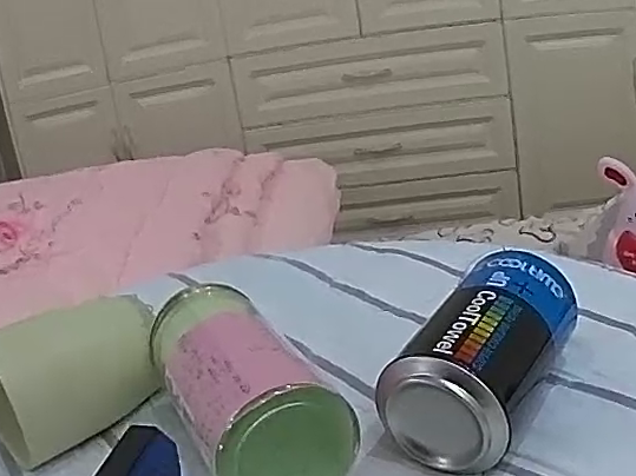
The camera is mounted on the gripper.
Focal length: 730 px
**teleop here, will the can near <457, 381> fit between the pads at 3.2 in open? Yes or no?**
Yes

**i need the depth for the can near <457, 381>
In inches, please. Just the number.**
11.7

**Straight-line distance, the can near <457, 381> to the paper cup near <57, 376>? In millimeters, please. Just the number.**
209

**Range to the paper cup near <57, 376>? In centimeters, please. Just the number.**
34.5

